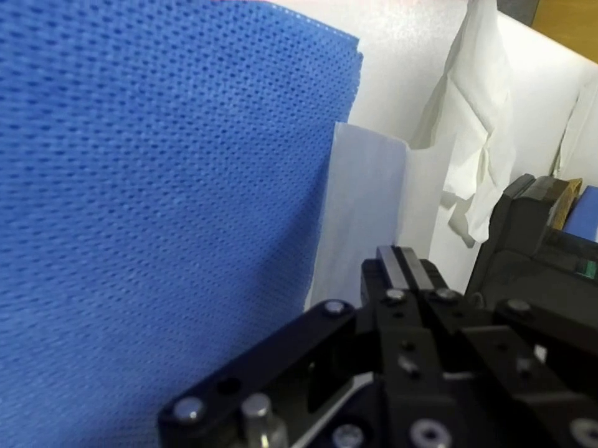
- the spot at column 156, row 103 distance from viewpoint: 13.7 centimeters
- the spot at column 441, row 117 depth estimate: 33.3 centimeters
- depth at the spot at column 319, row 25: 18.4 centimeters
